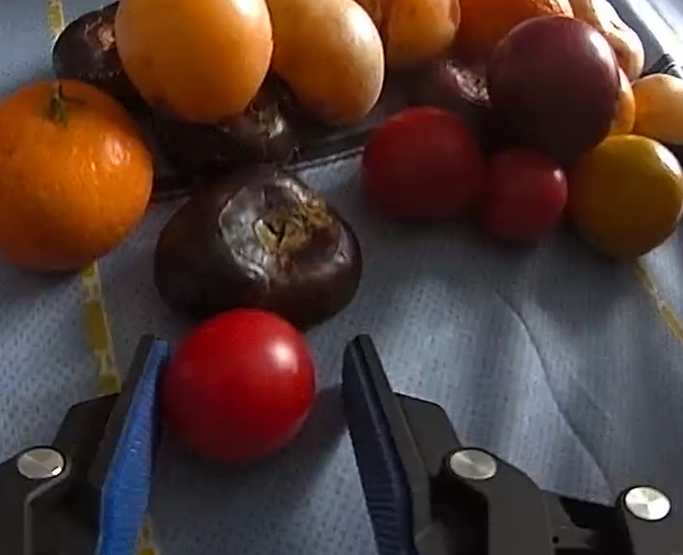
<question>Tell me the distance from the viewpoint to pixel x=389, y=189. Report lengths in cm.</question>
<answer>15.6 centimetres</answer>
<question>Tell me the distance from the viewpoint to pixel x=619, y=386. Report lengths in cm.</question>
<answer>14.7 centimetres</answer>
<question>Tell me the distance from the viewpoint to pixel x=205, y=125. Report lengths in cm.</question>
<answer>14.4 centimetres</answer>
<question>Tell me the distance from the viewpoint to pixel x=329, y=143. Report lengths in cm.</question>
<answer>17.8 centimetres</answer>
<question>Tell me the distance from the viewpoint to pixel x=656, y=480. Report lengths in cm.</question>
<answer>13.3 centimetres</answer>
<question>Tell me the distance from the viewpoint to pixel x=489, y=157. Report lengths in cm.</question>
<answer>16.2 centimetres</answer>
